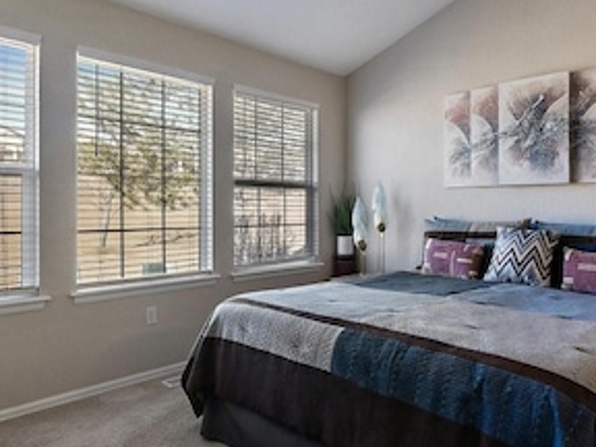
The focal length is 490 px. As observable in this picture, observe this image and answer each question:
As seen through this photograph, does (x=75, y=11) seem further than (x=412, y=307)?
Yes

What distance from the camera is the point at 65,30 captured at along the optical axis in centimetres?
321

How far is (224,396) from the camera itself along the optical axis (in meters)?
2.46

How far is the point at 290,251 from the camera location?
4436 mm

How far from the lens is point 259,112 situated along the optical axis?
4.19 m

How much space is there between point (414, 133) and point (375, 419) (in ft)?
9.33

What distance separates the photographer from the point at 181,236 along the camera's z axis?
3.79m

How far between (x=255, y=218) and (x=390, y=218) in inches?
45.4

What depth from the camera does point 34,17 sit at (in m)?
3.11

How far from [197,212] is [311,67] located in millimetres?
1669

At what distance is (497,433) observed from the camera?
54.7 inches

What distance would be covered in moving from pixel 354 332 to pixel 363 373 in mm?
177

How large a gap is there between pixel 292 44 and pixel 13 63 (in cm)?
187

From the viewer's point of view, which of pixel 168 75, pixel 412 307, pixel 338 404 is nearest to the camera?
pixel 338 404

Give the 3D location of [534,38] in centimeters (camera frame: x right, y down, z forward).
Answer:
(174, -135, 324)

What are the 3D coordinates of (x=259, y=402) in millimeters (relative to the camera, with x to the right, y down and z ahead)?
(-132, 783, 2252)

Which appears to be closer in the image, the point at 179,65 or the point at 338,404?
the point at 338,404

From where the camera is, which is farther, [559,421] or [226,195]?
[226,195]

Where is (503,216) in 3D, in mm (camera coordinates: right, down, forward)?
(1589, -57, 3475)

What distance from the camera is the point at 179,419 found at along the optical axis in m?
2.89

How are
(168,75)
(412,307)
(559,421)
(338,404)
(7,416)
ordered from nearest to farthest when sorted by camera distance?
(559,421), (338,404), (412,307), (7,416), (168,75)

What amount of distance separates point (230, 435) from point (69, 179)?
5.96ft

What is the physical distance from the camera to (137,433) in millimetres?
2753
